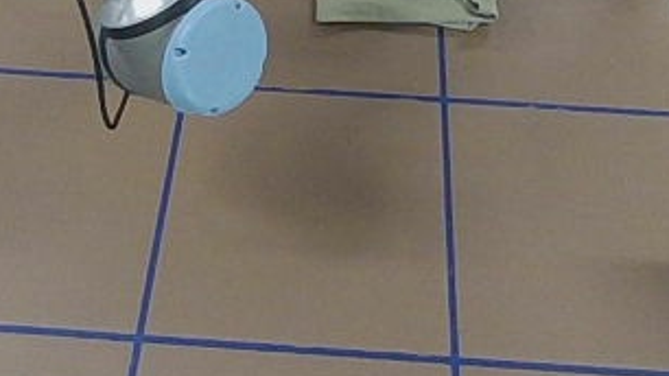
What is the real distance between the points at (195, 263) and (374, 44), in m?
0.463
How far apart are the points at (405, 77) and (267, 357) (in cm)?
49.0
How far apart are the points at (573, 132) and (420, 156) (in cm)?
23.7
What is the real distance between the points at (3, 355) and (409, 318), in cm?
51.5
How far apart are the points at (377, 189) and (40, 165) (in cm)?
48.7
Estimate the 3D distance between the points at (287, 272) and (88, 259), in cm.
26.8
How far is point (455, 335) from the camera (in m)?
1.028
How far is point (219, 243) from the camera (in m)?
1.099
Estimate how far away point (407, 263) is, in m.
1.083
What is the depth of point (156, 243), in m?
1.099
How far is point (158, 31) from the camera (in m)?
0.724
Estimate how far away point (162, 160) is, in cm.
117.3
